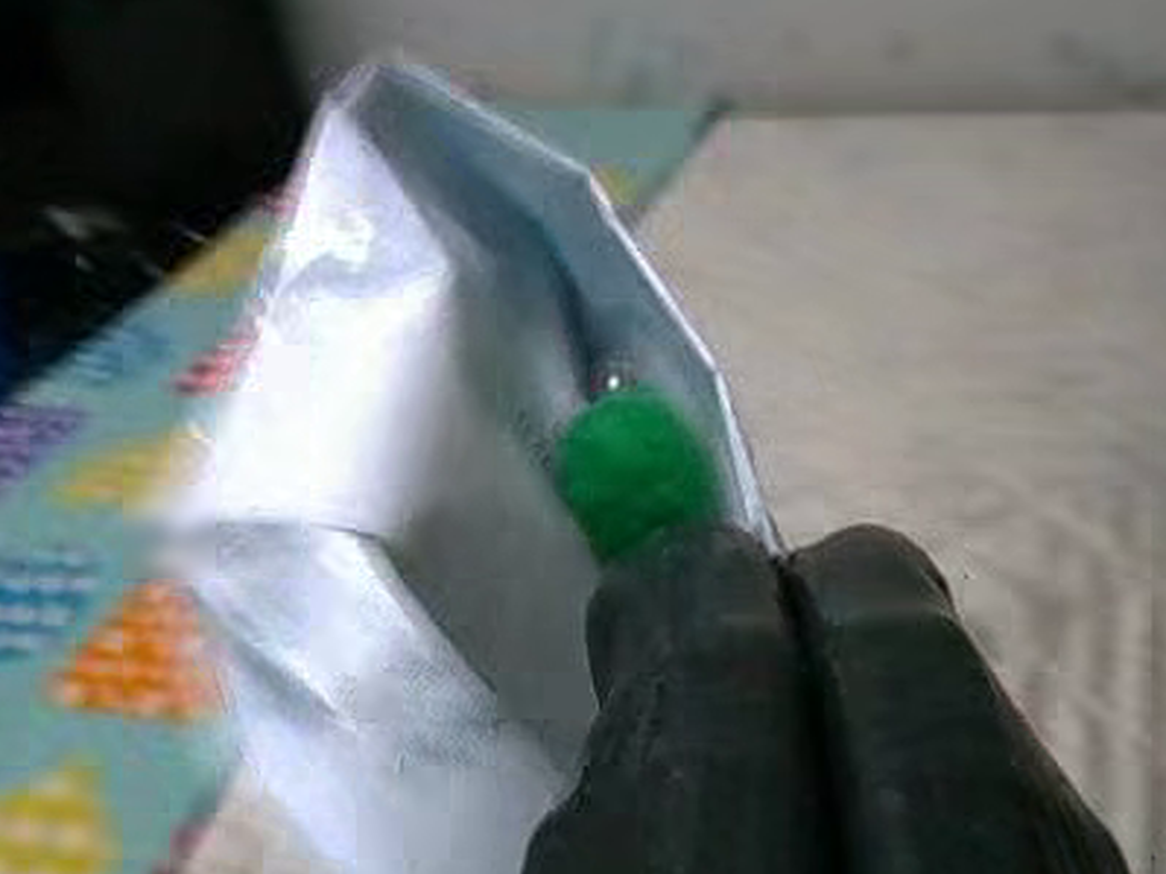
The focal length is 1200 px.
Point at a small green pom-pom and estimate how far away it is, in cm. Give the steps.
Location: (635, 475)
Edge pixels: (562, 497), (700, 441)
Size in the image = sqrt((700 - 562)**2 + (497 - 441)**2) = 149 px
True size ~ 1.5 cm
Distance from the camera = focal length * true size / size in the image = 1200 * 1.5 / 149 = 12.1 cm
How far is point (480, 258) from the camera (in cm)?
12.2
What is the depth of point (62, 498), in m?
0.89
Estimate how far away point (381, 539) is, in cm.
9.7
